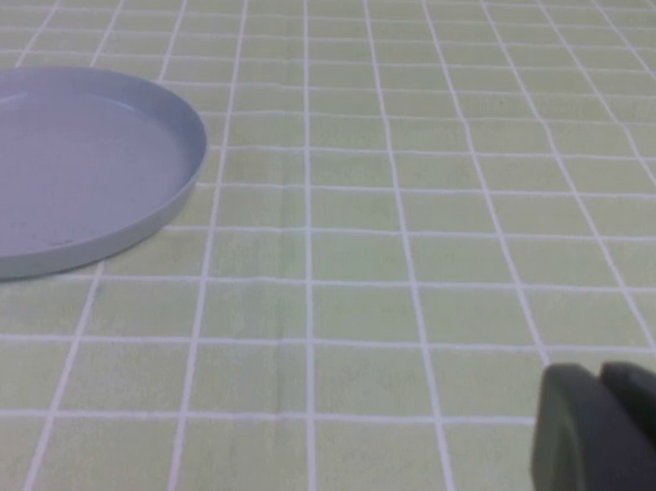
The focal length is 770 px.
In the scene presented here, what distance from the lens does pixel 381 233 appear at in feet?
1.277

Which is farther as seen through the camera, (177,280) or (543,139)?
(543,139)

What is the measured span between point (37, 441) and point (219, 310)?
0.309ft

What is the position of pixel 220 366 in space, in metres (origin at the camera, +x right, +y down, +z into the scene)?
(-0.044, 0.049, 0.309)

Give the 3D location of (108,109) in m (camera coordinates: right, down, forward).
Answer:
(-0.134, -0.083, 0.471)

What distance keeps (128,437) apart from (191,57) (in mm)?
337

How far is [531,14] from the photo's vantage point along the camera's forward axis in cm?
64.0

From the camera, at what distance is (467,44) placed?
1.924ft

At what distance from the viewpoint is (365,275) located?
0.362 m

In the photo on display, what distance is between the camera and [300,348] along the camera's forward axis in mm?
320

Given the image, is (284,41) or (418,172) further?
(284,41)

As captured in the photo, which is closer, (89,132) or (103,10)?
(89,132)

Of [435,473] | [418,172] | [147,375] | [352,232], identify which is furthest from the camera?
[418,172]

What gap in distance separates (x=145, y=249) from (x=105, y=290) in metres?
0.033

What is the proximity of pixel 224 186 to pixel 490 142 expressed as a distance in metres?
0.165

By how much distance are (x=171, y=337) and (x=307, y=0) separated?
408mm

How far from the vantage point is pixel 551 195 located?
425mm

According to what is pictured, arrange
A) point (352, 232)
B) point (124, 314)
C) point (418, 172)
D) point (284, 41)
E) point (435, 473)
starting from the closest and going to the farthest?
point (435, 473) < point (124, 314) < point (352, 232) < point (418, 172) < point (284, 41)

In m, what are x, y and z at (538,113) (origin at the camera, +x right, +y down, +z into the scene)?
(0.135, -0.084, 0.503)

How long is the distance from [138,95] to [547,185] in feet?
0.808

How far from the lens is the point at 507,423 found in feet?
0.963

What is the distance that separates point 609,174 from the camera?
1.464 ft

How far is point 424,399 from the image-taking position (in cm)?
30.1
